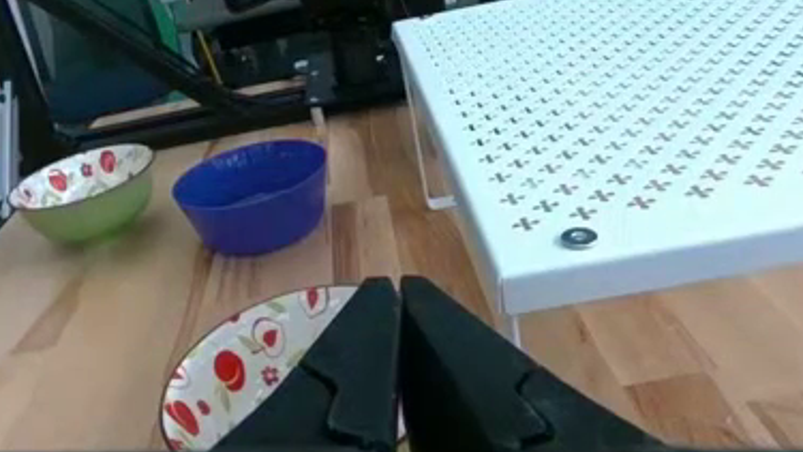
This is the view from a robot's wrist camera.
If I push the blue bowl @ (x=240, y=219) from its right side, will it move away from the centre or toward the centre of the photo? -> away from the centre
When adding a border on one side to centre the fruit-patterned mini bowl @ (x=230, y=373), which side gets the border, left or right? -> left
